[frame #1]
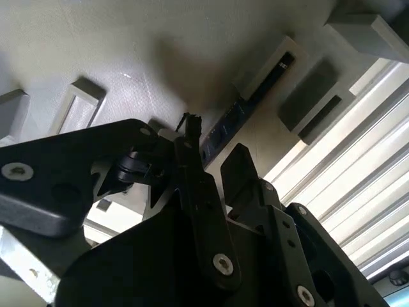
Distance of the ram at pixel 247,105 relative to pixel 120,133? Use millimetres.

Around 70 mm.

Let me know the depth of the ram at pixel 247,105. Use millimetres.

Around 137 mm.

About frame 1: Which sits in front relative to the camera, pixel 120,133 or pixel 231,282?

Pixel 231,282.

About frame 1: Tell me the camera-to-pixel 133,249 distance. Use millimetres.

Around 64 mm.

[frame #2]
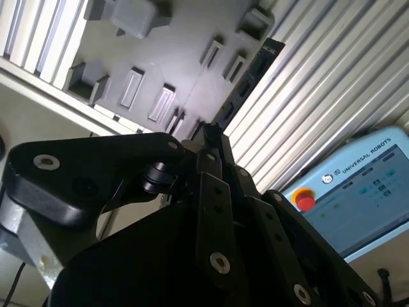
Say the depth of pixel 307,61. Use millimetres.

Around 343 mm.

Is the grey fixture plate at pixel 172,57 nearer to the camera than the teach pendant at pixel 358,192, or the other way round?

The grey fixture plate.

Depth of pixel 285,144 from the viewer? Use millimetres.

Around 405 mm.

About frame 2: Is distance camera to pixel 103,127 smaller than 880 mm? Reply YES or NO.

YES.

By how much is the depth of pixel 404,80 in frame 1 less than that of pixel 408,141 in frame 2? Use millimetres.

211 mm.

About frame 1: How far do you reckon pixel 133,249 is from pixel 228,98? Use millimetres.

Around 111 mm.

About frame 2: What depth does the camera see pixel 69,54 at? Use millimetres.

Around 337 mm.

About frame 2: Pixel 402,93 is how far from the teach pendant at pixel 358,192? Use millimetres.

Around 164 mm.

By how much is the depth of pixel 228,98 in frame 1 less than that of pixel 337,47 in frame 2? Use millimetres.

182 mm.

